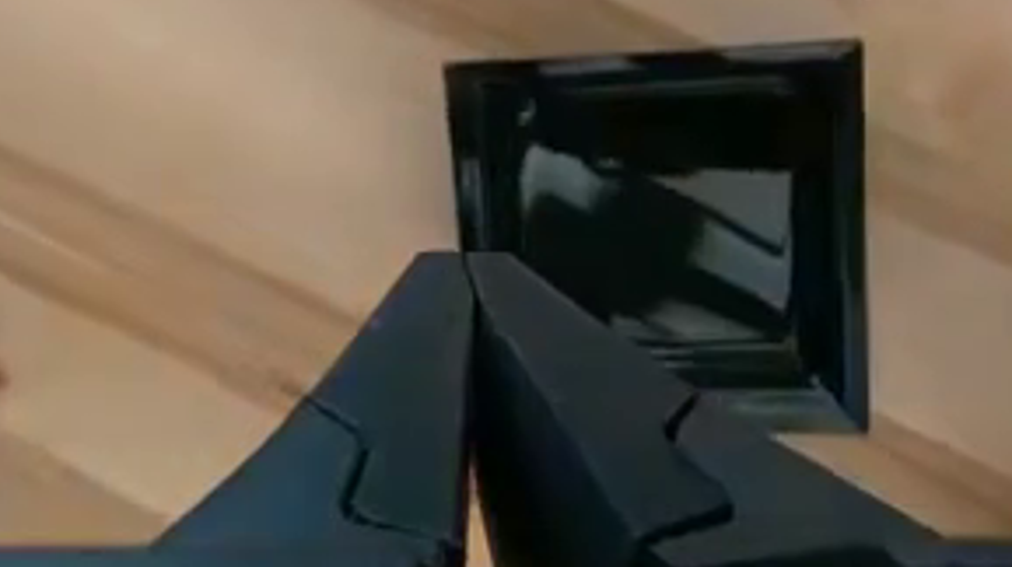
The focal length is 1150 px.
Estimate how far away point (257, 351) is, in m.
0.22
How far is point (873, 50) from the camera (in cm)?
18.1
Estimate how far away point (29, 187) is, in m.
0.22
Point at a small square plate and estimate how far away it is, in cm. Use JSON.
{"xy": [667, 236], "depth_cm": 19.4}
